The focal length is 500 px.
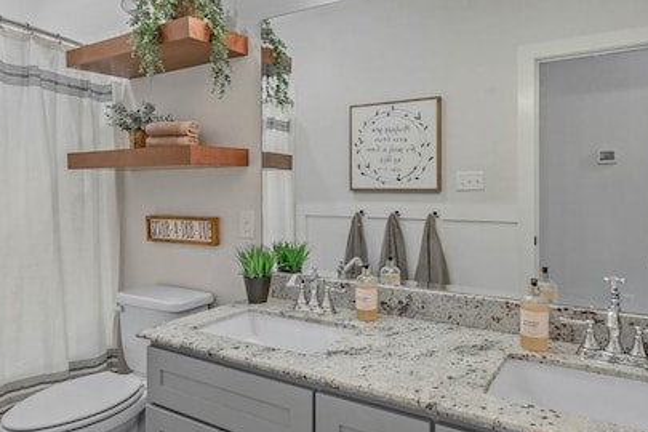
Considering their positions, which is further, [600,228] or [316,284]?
[316,284]

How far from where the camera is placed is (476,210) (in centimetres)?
158

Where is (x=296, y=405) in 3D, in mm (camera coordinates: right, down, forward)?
(-67, 471, 1200)

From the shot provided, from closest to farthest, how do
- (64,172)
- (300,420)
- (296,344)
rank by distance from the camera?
(300,420)
(296,344)
(64,172)

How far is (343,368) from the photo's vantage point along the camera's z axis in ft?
3.91

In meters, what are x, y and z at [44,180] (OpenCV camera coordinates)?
(-1.28, -0.16, 2.32)

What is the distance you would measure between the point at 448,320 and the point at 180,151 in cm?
118

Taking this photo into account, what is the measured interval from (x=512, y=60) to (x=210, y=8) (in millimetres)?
1176

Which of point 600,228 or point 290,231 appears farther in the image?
point 290,231

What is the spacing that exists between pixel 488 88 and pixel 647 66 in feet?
1.36

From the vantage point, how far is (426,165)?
1.68 metres

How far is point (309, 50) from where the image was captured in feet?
6.42

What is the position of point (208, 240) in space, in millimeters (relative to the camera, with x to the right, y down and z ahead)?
(-512, 116, 2220)

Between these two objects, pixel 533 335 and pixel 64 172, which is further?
pixel 64 172

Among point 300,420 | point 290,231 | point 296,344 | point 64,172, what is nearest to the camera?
point 300,420

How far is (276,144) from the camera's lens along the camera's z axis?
2038 millimetres

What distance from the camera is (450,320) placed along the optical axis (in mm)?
1595

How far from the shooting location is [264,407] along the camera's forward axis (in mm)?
1263

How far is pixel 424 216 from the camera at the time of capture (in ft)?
5.53

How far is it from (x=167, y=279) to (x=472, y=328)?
149cm

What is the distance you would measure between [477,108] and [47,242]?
1.95 m

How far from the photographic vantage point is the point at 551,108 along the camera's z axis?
4.79 feet

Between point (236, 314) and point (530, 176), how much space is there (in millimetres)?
1088
